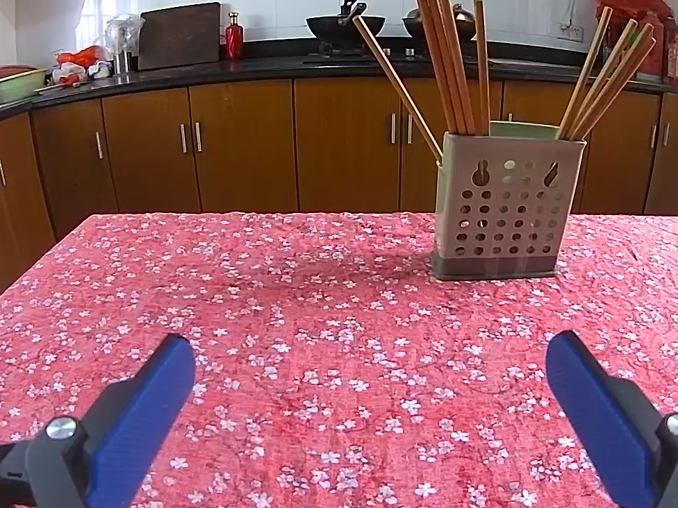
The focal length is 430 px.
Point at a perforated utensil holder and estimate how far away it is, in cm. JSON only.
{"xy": [506, 191], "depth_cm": 37.1}
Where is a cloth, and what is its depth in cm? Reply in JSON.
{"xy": [371, 472], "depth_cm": 21.2}
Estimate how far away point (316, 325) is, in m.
0.339
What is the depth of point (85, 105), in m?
1.334
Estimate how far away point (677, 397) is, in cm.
24.0
